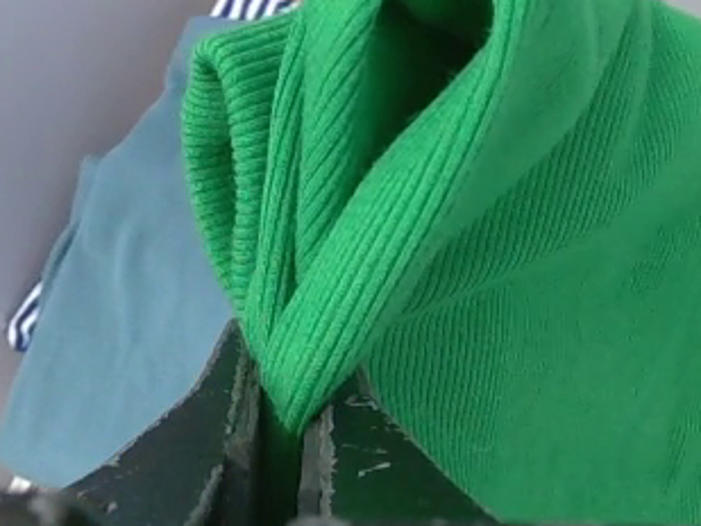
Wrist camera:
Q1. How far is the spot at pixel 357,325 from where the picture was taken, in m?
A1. about 0.104 m

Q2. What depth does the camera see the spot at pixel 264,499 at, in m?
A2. about 0.083 m

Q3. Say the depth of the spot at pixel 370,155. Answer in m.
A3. about 0.111 m

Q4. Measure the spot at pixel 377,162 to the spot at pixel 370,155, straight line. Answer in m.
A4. about 0.003 m

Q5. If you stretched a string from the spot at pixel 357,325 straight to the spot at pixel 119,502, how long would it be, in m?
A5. about 0.038 m

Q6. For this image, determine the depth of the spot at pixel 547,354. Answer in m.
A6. about 0.161 m

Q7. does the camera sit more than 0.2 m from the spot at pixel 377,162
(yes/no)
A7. no

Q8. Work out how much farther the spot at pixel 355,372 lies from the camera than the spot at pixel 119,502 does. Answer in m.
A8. about 0.043 m

